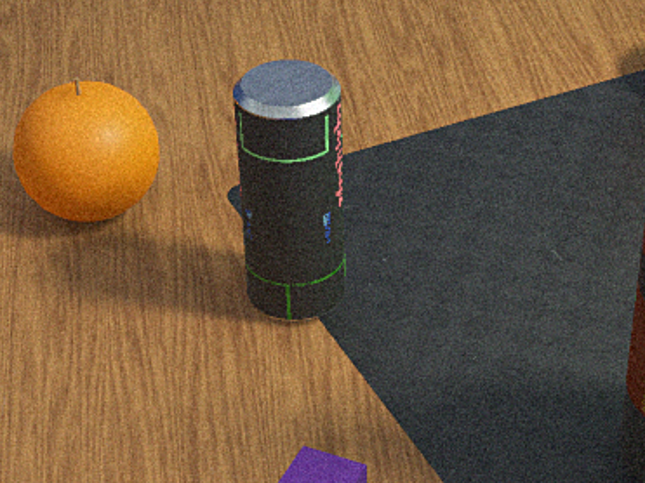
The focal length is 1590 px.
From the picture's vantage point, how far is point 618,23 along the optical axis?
3.617 feet

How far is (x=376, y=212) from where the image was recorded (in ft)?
3.043

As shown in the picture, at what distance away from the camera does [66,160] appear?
0.879 m

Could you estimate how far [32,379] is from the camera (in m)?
0.818

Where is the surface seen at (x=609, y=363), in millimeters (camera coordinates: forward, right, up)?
(815, 148, -63)

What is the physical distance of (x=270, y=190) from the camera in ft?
2.610

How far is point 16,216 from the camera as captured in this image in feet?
3.065

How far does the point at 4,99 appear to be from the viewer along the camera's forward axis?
40.88 inches

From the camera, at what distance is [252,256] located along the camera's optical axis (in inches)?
32.70

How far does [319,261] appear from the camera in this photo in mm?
824

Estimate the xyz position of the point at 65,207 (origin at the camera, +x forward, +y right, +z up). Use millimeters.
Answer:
(896, -143, 19)
